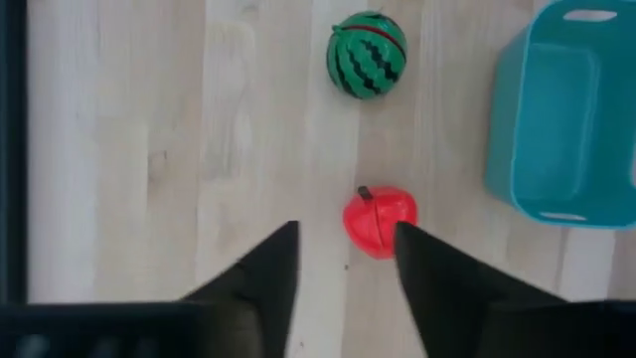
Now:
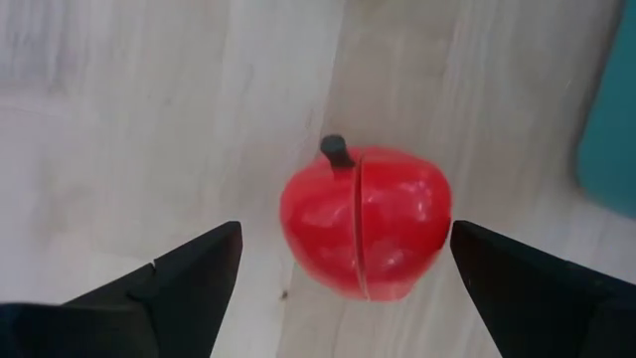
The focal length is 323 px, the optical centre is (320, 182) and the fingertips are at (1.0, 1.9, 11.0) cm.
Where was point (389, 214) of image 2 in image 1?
[389, 217]
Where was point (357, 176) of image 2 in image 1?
[374, 202]
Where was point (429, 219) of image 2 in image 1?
[407, 217]
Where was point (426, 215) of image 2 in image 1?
[406, 215]
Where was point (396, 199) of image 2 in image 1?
[391, 210]
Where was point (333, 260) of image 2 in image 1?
[369, 239]
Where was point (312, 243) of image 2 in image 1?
[359, 233]
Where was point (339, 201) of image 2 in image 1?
[368, 213]
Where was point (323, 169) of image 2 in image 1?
[359, 200]
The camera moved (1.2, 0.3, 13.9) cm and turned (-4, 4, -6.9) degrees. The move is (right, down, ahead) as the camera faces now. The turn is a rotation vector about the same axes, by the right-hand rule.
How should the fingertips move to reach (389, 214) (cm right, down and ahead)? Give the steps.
Match in image 1: (389, 217)
Lens distortion: small, but the parallax is too slight for a reliable depth
Depth ~ 9.7 cm
Right of the camera = (x - centre x) * depth / focal length = (389 - 320) * 9.7 / 323 = 2.1 cm
Down from the camera = (y - centre y) * depth / focal length = (214 - 182) * 9.7 / 323 = 1.0 cm
From the fingertips = (right, down, depth) - fingertips = (2.1, 1.0, 9.7) - (1.0, 1.9, 11.0) = (1.1, -0.9, -1.3) cm
Between the fingers? maybe
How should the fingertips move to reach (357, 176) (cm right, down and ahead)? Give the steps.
Match in image 1: (374, 202)
Lens distortion: small
With the camera's turn undone = (374, 202) rotated by (4, -4, 6.9) degrees = (350, 184)
Parallax in y = 184 - 176 = 8 px, too small to triangulate
Depth ~ 10.2 cm
Right of the camera = (x - centre x) * depth / focal length = (357 - 320) * 10.2 / 323 = 1.2 cm
Down from the camera = (y - centre y) * depth / focal length = (176 - 182) * 10.2 / 323 = -0.2 cm
From the fingertips = (right, down, depth) - fingertips = (1.2, -0.2, 10.2) - (1.0, 1.9, 11.0) = (0.2, -2.1, -0.8) cm
Between the fingers? no
